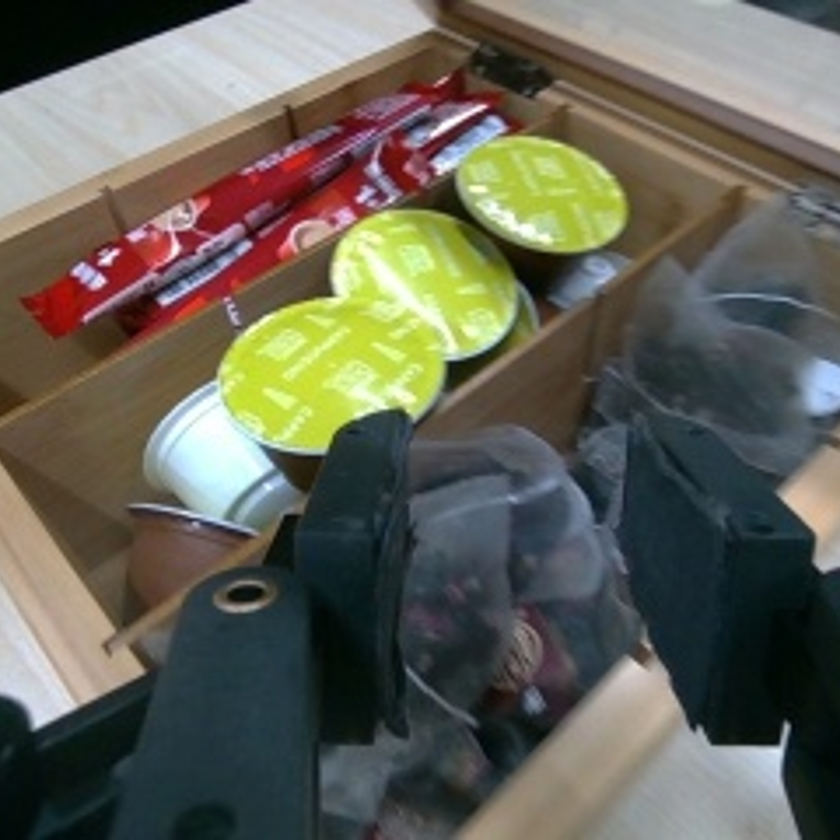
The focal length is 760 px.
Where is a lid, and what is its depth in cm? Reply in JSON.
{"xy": [334, 358], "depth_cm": 17.8}
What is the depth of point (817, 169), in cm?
21.6
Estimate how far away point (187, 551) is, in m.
0.177
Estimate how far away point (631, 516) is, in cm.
9.7
